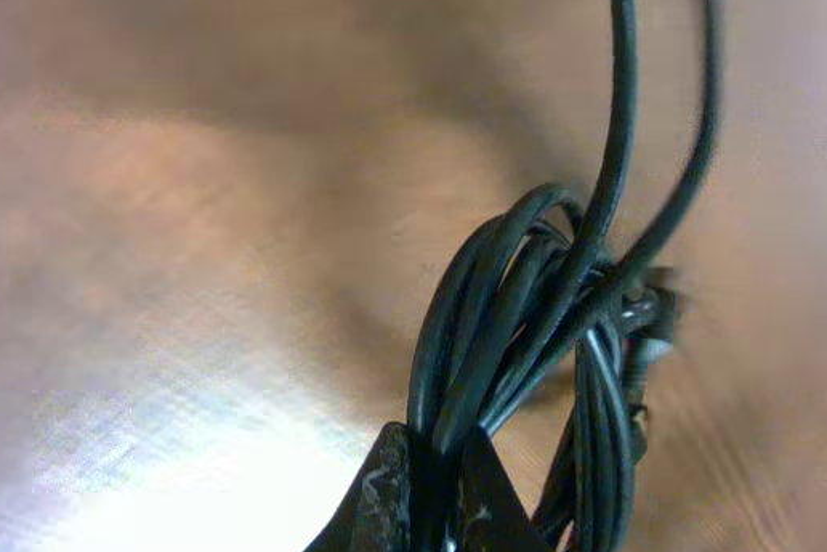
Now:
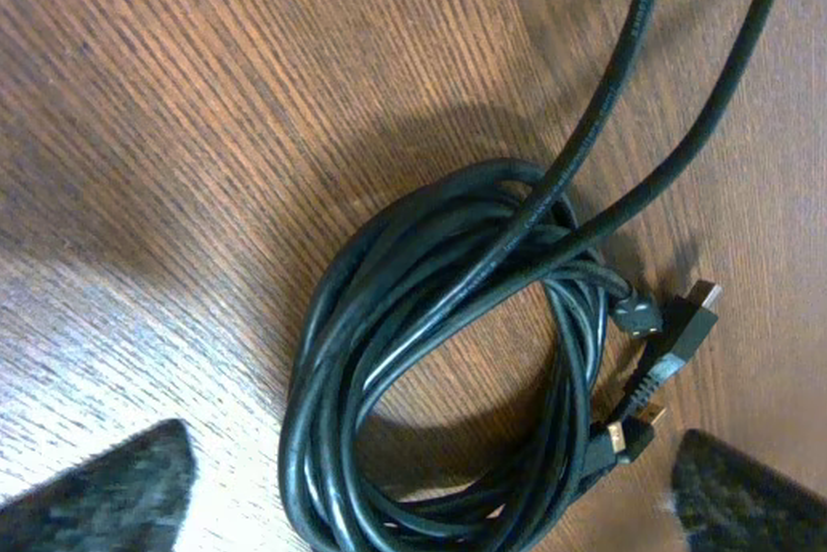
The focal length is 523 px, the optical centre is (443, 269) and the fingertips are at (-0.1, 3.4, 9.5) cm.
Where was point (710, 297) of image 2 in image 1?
[674, 280]
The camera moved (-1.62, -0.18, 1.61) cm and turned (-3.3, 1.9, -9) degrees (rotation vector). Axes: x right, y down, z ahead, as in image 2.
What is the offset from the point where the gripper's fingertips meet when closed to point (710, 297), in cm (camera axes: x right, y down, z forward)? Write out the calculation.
Match in image 1: (674, 280)
Lens distortion: small
Corrected for the turn = (674, 280) rotated by (3.3, -1.9, 9) degrees = (651, 284)
Shift in x = 651 - 710 = -59 px
Pixels from centre = 651 - 443 = 208 px
Depth = (focal length * move right - pixels from centre * move ahead) / shift = (523 * (-1.62) - 208 * 1.61) / (-59) = (-847.26 - 334.88) / (-59) = -1182.14 / (-59) = 20.0 cm
Right of the camera = (x - centre x) * depth / focal length = (710 - 443) * 20.0 / 523 = 10.2 cm
Down from the camera = (y - centre y) * depth / focal length = (297 - 269) * 20.0 / 523 = 1.1 cm
From the fingertips = (right, down, depth) - fingertips = (10.2, 1.1, 20.0) - (-0.1, 3.4, 9.5) = (10.3, -2.3, 10.5) cm
Between the fingers? no
